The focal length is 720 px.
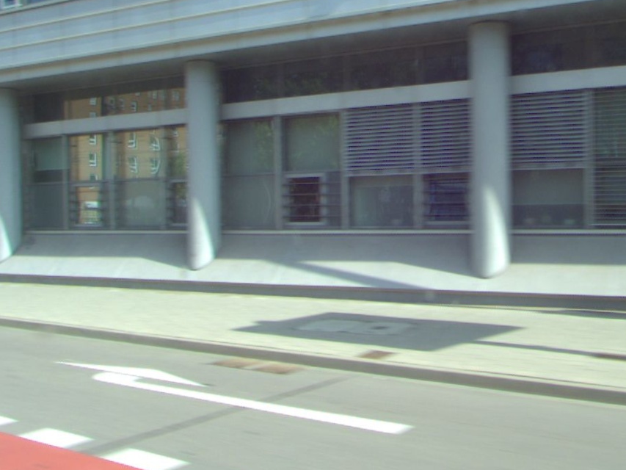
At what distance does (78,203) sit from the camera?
58.2ft

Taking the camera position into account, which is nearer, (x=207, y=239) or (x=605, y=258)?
(x=605, y=258)

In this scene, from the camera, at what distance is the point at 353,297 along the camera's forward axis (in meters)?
12.5

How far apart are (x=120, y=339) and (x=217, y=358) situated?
2107 millimetres

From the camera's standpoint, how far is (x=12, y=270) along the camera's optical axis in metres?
17.4

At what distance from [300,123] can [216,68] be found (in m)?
1.95

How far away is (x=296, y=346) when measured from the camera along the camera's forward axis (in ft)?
28.6

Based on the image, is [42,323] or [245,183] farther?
[245,183]

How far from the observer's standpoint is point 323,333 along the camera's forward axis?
373 inches

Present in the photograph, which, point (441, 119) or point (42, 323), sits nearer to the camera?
point (42, 323)

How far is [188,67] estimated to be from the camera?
14541 mm

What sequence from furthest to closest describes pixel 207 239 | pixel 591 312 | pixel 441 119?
pixel 207 239 > pixel 441 119 > pixel 591 312

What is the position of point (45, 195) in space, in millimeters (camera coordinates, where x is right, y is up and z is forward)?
(-6306, 915, 18249)

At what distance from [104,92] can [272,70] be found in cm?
474

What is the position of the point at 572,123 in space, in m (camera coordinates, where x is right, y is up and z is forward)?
(4.16, 1.73, 11.10)

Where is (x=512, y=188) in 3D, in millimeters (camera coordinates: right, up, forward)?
(3381, 758, 11841)

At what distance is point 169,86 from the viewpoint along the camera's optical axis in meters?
16.0

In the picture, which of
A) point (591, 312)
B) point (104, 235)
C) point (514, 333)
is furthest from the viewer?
point (104, 235)

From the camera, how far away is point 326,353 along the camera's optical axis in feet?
27.0

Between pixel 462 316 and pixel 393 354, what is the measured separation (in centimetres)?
253

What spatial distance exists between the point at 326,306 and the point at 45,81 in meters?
9.22

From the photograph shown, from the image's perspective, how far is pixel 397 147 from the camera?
1275 centimetres

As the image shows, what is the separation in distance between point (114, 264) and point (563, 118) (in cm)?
968
